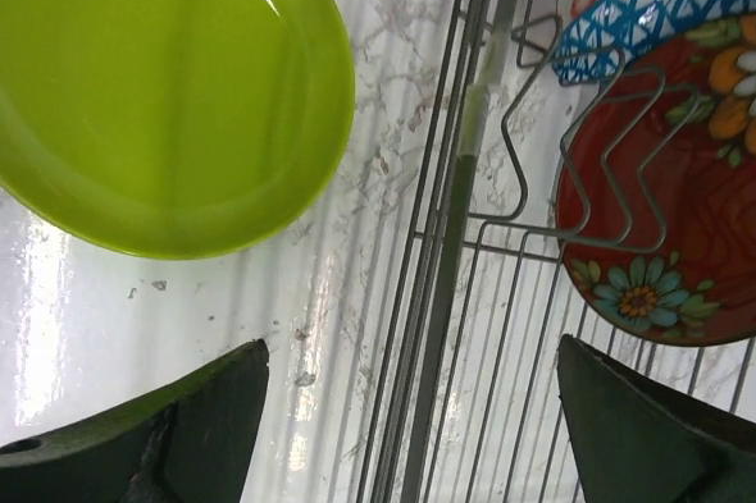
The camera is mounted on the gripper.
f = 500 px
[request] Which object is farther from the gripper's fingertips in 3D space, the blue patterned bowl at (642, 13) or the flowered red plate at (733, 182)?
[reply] the blue patterned bowl
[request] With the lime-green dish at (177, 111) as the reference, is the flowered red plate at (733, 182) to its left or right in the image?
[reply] right
